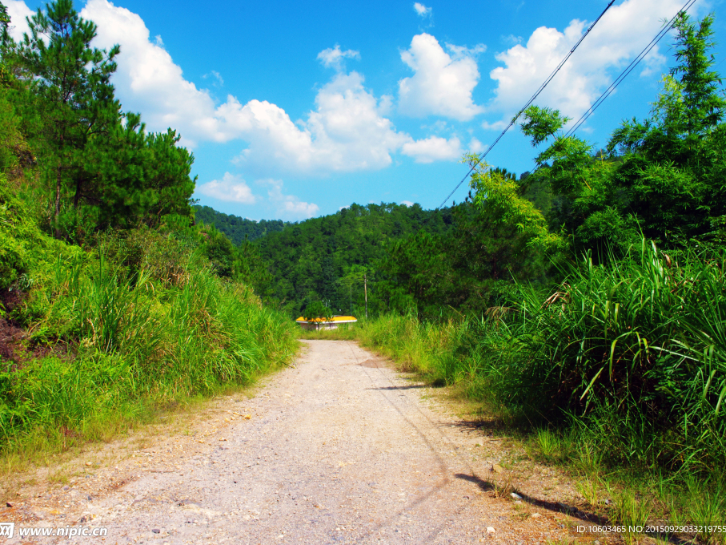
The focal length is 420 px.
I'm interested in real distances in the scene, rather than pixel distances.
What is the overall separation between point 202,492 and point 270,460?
912mm

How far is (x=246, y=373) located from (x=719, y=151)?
8.92 meters

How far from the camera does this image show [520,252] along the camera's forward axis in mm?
14119

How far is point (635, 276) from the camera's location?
14.5 ft

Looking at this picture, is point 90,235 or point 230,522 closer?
point 230,522

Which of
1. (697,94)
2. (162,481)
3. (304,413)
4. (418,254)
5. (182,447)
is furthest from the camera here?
(418,254)

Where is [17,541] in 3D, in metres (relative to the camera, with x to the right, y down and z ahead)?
(-2.20, 1.71, 2.60)

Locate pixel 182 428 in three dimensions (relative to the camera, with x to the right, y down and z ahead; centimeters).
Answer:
(-226, 195, 521)

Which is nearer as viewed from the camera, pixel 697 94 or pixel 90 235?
pixel 697 94

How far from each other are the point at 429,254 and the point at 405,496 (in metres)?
22.8

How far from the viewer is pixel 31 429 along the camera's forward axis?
4014mm

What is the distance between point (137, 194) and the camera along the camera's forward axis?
1044 centimetres

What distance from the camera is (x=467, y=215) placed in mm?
17764

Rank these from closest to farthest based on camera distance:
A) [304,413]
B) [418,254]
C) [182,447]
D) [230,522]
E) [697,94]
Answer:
[230,522] → [182,447] → [304,413] → [697,94] → [418,254]

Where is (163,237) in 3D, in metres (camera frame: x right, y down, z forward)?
(-4.65, -0.81, 9.67)

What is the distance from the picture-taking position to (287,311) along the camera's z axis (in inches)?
635

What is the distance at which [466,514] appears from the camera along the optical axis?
10.2 ft

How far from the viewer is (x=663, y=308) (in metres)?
3.85

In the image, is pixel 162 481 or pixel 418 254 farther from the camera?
pixel 418 254

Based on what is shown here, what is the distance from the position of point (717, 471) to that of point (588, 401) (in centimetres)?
91

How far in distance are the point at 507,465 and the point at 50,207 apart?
1049 centimetres

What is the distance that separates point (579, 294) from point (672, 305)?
78 cm

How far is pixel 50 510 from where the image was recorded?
9.80ft
